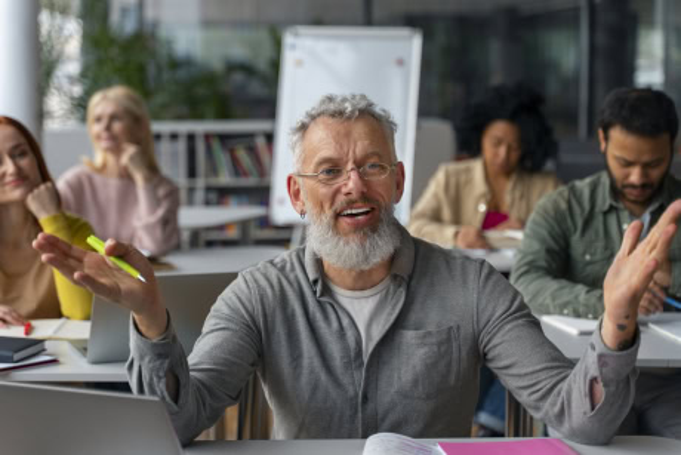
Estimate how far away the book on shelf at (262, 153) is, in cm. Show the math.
Edge pixels: (260, 134), (269, 176)
Physical span ≈ 34.6 cm
Span in the image = sqrt((269 - 260)^2 + (176 - 134)^2) = 43 px
Focal length ≈ 990 px
Depth = focal length * physical span / span in the image = 990 * 34.6 / 43 = 796.6 cm
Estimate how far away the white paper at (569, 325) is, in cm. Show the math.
Edge pixels: (541, 321), (596, 327)
Physical span ≈ 15.1 cm
Span in the image = sqrt((596 - 541)^2 + (327 - 321)^2) = 55 px
Depth = focal length * physical span / span in the image = 990 * 15.1 / 55 = 271.8 cm
